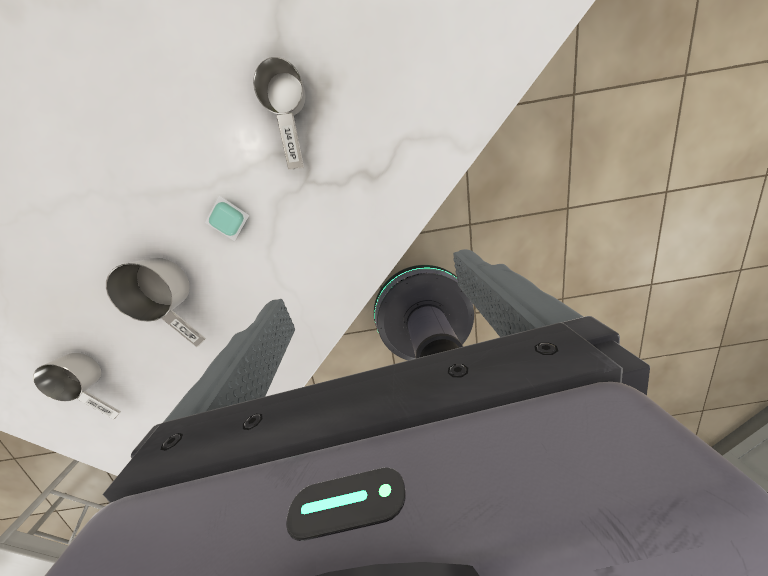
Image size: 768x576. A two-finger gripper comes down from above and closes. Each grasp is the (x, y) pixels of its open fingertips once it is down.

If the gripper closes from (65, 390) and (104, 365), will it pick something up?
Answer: Yes

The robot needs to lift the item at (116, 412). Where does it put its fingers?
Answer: [[54, 352], [92, 392]]

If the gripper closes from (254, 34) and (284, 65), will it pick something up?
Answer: No

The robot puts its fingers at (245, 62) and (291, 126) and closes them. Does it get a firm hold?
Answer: No

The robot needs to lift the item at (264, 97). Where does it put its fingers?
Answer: [[255, 64], [283, 88]]

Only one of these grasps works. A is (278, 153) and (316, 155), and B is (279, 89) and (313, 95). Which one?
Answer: A

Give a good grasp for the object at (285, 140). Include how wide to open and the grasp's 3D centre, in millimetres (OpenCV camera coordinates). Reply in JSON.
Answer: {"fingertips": [[274, 132], [311, 136]], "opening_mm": 46, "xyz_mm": [-116, -196, 367]}

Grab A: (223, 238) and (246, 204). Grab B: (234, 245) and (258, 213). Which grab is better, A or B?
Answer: A

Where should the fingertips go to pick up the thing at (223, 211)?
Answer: [[209, 207], [250, 230]]

